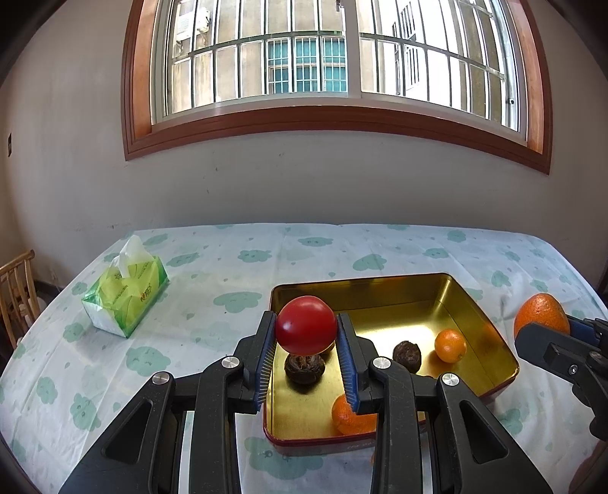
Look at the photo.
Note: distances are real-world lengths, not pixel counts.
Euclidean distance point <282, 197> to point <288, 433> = 57.8 centimeters
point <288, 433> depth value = 16.0 centimeters
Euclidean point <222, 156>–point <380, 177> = 44.7 centimeters
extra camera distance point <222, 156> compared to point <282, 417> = 41.6 centimeters
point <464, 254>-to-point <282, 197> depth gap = 22.8 centimeters
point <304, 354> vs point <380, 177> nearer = point <304, 354>
